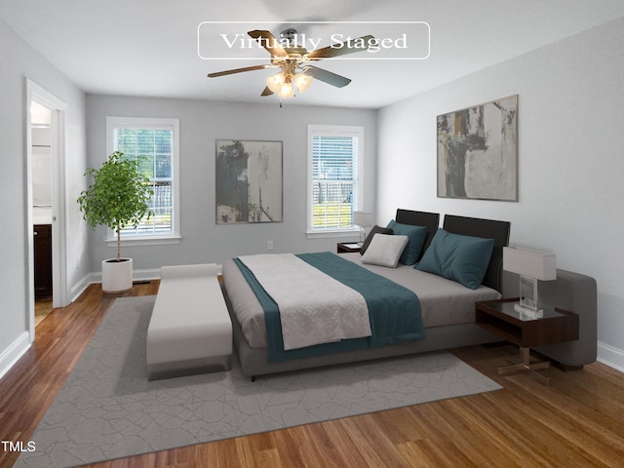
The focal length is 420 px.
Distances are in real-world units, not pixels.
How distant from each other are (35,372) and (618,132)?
4565 mm

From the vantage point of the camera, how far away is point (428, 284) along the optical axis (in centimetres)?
360

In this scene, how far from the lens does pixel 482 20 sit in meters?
3.18

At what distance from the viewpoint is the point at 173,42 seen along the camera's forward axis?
3.65 metres

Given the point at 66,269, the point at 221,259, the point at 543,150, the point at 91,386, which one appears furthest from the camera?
the point at 221,259

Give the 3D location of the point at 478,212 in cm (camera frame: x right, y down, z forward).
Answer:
(182, -24, 464)

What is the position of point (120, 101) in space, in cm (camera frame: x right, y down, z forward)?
(-258, -178, 573)

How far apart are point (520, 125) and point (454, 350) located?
2.20 metres

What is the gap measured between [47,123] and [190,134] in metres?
1.72

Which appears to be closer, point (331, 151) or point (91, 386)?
point (91, 386)

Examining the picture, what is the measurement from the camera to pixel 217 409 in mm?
2525

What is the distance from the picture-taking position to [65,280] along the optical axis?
186 inches

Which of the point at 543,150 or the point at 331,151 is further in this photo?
the point at 331,151

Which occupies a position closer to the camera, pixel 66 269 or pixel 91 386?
pixel 91 386

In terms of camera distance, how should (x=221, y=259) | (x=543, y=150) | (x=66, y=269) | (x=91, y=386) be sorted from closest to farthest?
(x=91, y=386) → (x=543, y=150) → (x=66, y=269) → (x=221, y=259)

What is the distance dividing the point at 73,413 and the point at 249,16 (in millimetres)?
2866

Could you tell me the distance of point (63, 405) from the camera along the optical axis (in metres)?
2.55

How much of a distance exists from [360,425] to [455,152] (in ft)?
11.5

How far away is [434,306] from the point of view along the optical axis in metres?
3.25

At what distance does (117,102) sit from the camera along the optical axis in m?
5.72

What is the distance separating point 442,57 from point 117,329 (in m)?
4.00

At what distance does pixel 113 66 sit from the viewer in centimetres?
436

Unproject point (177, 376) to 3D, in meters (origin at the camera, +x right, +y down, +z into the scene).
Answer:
(-0.93, 0.99, 2.96)
